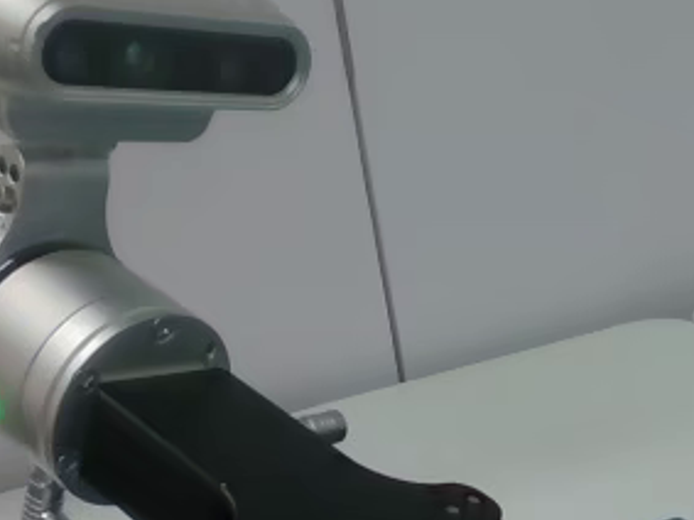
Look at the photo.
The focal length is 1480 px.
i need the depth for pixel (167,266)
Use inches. I'd say 34.7 inches.
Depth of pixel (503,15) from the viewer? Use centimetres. It's roughly 89.6 centimetres from the lens.
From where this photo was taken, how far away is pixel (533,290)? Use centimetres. Estimated at 94.6 centimetres.
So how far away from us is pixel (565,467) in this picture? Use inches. It's 28.9 inches away.
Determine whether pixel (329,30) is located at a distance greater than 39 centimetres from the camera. Yes.
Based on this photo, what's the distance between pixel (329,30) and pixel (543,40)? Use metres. About 0.133 metres, straight-line.
